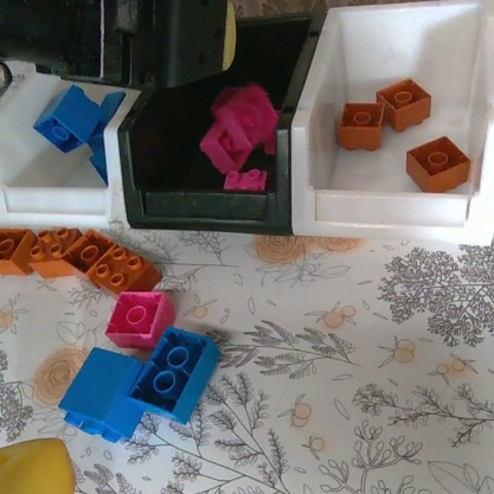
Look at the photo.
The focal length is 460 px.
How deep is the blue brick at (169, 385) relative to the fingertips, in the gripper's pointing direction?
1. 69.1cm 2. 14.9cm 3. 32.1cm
2
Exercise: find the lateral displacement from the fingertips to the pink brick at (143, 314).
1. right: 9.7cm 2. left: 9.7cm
2
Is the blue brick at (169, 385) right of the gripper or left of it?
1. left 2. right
1
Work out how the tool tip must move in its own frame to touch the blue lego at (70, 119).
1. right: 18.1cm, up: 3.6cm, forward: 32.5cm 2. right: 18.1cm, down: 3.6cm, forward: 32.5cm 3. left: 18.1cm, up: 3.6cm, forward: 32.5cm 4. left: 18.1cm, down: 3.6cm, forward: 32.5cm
3
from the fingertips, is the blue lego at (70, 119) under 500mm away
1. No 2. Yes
2
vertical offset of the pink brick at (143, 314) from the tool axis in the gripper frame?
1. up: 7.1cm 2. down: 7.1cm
2
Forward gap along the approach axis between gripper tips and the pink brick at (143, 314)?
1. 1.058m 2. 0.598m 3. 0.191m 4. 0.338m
3
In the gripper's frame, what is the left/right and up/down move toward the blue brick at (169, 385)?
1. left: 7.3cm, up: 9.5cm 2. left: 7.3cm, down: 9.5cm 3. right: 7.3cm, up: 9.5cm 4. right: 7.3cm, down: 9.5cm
2
